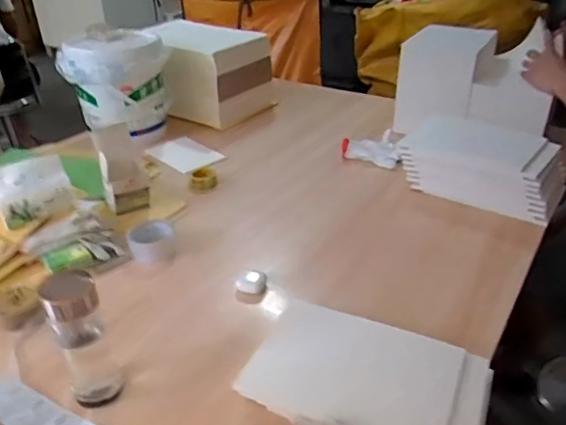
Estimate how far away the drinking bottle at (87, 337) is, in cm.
64.8
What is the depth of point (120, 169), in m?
1.029
